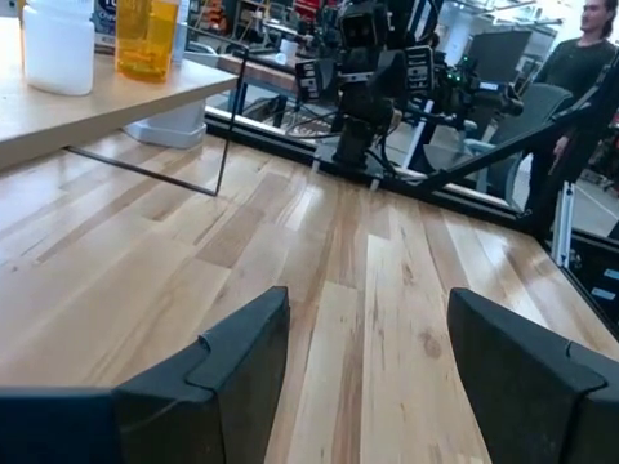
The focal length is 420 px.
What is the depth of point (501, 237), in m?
0.70
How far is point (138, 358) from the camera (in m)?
0.28
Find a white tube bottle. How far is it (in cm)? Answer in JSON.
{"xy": [59, 34], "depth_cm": 22.1}
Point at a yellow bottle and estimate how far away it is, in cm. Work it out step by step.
Position in the image: (139, 45)
Opposite edges: (116, 41), (172, 41)
Size in the image = 172 - 116 = 56 px
Physical size: about 3.9 cm
Distance from the camera = focal length * physical size / size in the image = 420 * 3.9 / 56 = 29.2 cm
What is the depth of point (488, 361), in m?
0.08
